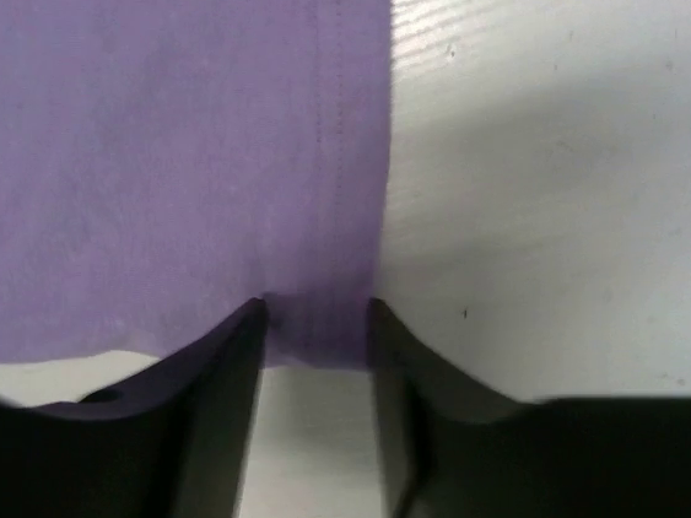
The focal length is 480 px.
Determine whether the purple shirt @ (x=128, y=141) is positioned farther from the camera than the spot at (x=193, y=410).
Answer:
yes
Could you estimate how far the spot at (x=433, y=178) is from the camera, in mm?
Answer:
It's about 135 millimeters away.
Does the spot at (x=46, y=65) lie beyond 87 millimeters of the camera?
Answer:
yes
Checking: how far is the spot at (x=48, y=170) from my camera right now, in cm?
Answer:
The depth is 14.7 centimeters.
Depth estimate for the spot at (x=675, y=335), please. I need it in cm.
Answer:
It's about 14.2 centimeters away.
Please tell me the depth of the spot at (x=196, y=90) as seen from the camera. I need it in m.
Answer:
It's roughly 0.134 meters from the lens.
